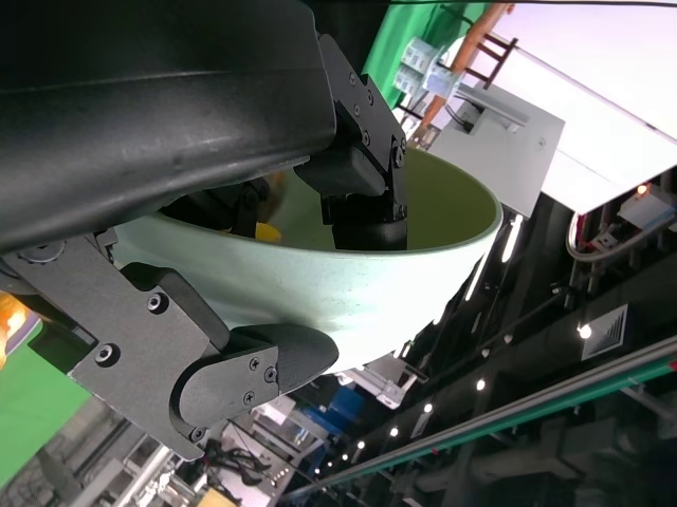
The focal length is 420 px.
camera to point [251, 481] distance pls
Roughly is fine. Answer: Depth: 542 centimeters.
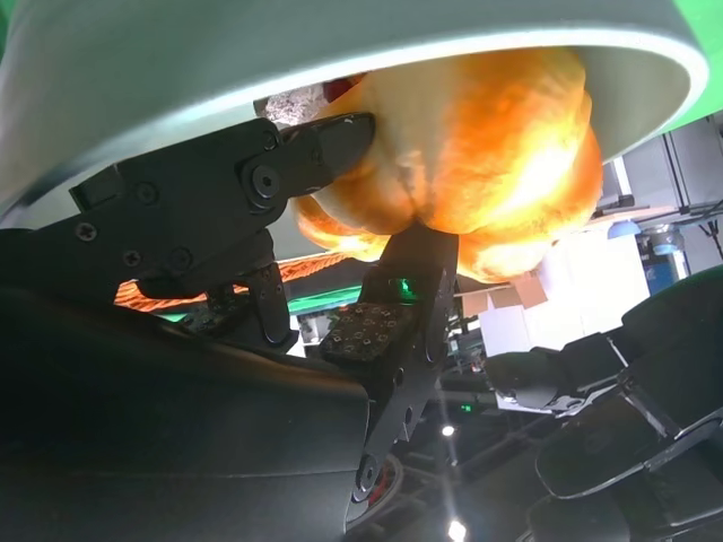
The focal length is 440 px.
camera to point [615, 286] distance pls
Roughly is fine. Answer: Depth: 219 centimeters.
